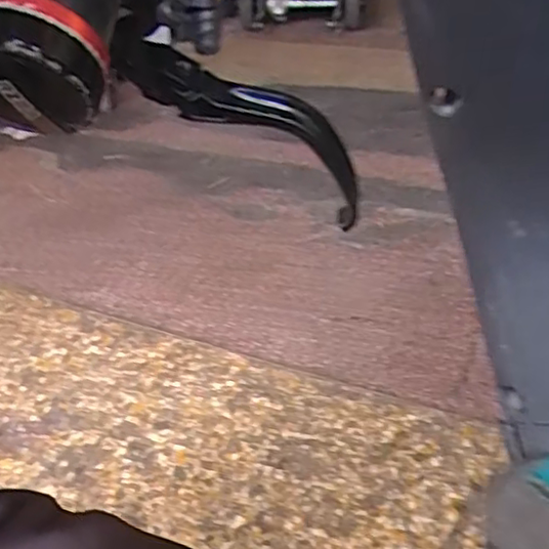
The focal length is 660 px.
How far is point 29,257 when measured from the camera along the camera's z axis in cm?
134.7

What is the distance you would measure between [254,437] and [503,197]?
0.586 metres

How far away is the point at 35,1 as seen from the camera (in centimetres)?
17.3

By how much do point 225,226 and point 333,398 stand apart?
552 millimetres

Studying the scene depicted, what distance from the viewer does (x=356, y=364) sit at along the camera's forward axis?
1.015 meters

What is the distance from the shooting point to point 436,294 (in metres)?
1.161

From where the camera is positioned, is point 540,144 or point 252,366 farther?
point 252,366

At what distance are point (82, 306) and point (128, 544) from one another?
2.999ft

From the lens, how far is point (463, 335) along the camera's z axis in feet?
3.471

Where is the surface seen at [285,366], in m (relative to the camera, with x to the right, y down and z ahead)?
(0.017, 0.143, 1.012)

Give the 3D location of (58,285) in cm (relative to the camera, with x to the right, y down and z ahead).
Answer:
(-41.4, 2.1, 124.8)

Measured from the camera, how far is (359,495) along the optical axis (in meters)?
0.802

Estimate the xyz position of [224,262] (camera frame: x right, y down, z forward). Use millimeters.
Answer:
(-96, -22, 1264)

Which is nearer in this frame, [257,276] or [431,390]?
[431,390]

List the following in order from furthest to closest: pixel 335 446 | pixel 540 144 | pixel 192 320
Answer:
pixel 192 320 > pixel 335 446 > pixel 540 144

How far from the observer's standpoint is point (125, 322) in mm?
1136

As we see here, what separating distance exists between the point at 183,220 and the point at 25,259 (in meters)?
0.344

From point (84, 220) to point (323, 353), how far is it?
690 millimetres

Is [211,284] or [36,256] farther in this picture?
[36,256]

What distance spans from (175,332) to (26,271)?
1.311ft

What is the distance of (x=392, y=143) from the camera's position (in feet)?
6.084

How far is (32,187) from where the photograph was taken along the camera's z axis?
1676 mm

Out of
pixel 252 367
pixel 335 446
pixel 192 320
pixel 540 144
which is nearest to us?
pixel 540 144
